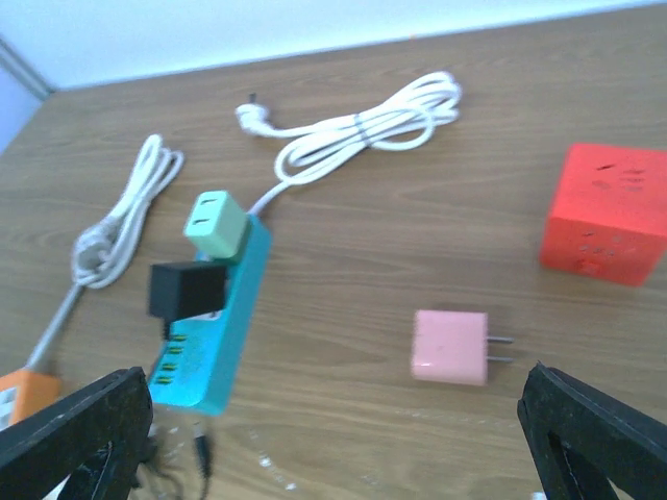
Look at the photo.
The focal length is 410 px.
- Is the distance from the camera to the point at (x=417, y=163) smaller than the distance from the camera to the point at (x=46, y=433)? Yes or no?
- No
- Please estimate how far the point at (x=352, y=460) lies from the point at (x=265, y=319).
- 12cm
- Estimate how far from the lens the point at (x=81, y=183) is.
- 51cm
- Estimate the distance from the camera to the point at (x=141, y=57).
- 60cm
- Measure how far the point at (x=335, y=284) and the point at (x=417, y=163) are from each other.
- 13cm
